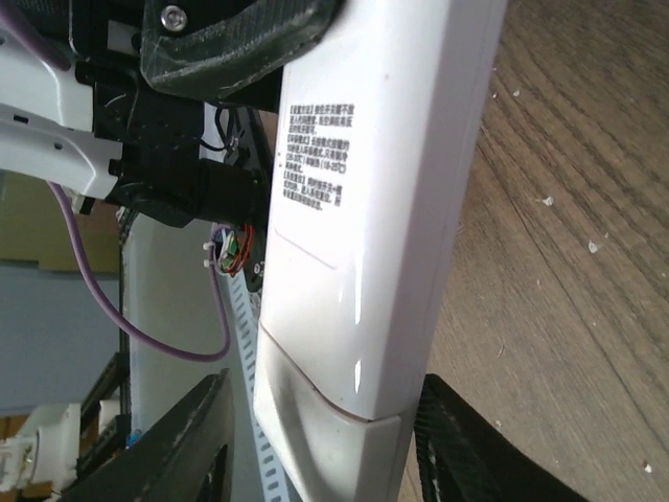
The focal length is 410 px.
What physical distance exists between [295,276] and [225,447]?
0.040 m

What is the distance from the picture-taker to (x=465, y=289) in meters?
0.242

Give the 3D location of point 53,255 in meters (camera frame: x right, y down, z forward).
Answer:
(-2.189, 0.037, 3.171)

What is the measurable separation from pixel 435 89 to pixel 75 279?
12.488ft

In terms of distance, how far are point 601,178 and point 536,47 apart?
8.8 centimetres

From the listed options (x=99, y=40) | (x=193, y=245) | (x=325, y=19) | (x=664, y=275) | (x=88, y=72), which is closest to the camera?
(x=325, y=19)

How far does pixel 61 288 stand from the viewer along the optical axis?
3.165 meters

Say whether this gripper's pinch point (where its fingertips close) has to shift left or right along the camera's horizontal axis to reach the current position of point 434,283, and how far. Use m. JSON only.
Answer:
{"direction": "right", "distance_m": 0.017}

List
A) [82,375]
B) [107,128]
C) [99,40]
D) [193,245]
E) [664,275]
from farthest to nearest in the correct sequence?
[82,375]
[193,245]
[107,128]
[664,275]
[99,40]

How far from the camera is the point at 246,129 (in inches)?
18.92

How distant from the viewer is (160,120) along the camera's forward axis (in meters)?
0.250

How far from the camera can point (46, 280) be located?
3135mm

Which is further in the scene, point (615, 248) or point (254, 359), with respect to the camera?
point (254, 359)

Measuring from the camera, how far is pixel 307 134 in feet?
0.282

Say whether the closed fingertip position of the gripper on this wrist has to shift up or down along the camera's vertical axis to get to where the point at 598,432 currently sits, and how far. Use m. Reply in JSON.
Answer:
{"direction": "down", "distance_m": 0.047}

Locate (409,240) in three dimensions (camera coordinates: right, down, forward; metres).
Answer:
(0.013, -0.002, 0.069)

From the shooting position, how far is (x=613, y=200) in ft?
0.621

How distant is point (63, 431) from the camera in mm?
843

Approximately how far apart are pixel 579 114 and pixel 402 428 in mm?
198

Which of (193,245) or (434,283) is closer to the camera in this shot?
(434,283)

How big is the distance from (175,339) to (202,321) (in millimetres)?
95

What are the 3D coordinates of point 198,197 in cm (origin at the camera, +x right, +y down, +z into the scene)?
(-12.8, -5.1, 38.8)

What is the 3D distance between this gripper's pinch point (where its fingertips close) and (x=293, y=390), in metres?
0.011

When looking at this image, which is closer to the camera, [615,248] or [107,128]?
[615,248]

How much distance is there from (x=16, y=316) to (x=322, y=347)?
3693 millimetres

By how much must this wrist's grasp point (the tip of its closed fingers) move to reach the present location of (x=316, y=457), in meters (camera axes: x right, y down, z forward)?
(-0.005, 0.011, -0.006)

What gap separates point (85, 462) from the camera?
791 millimetres
